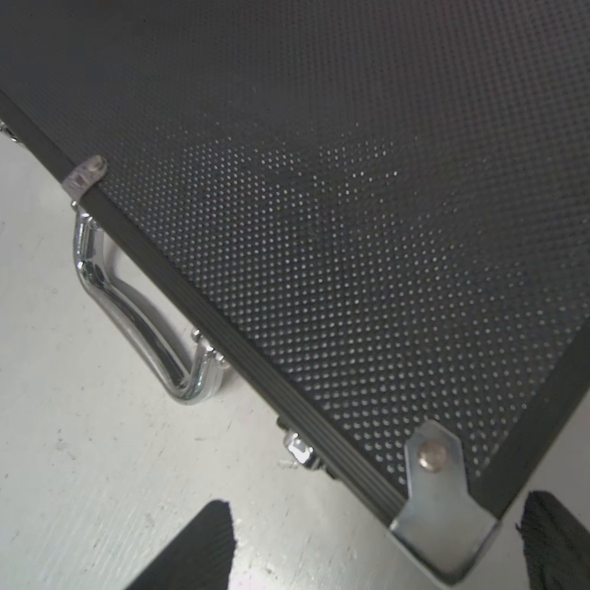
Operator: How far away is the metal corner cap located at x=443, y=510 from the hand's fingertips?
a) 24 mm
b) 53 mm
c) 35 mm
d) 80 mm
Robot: a)
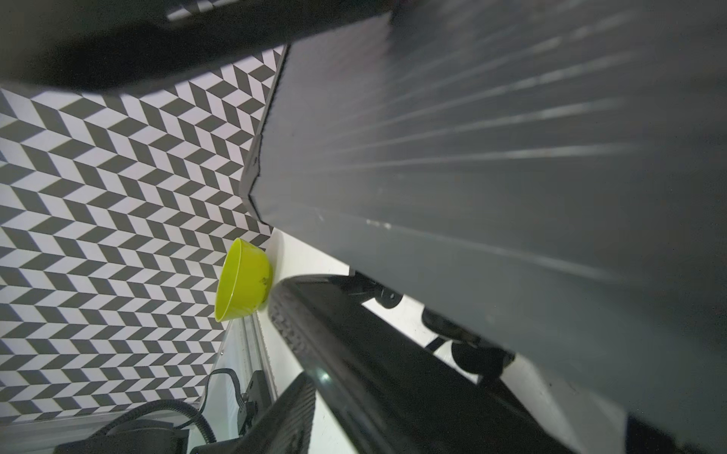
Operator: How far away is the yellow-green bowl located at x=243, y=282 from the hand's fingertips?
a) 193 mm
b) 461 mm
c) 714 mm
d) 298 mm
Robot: d)
